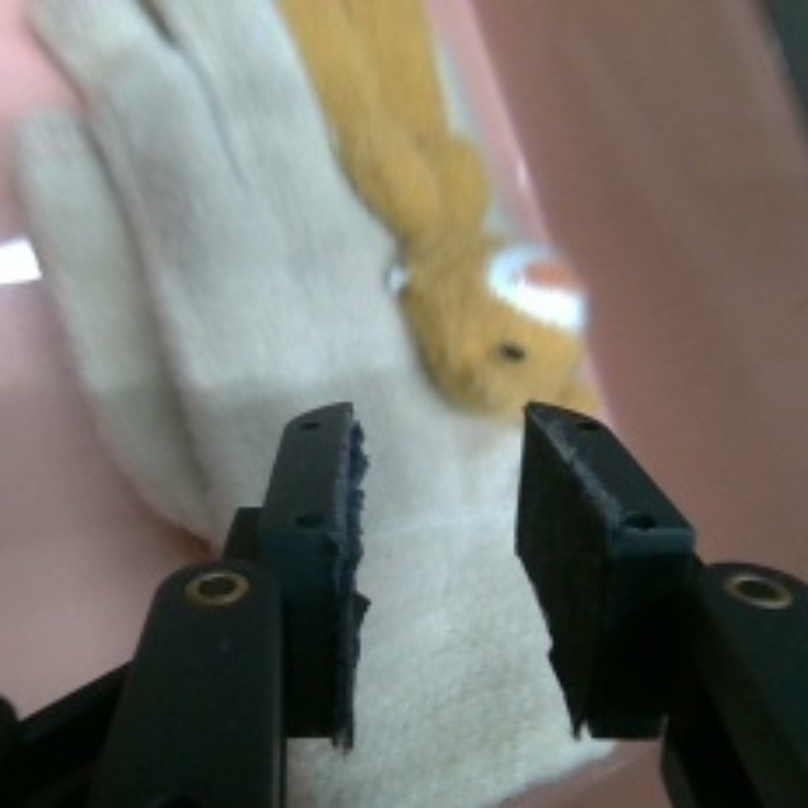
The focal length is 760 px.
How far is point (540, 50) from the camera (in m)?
0.203
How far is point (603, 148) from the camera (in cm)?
19.1
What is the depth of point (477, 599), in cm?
13.6
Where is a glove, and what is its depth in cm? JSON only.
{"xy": [218, 253], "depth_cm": 13.5}
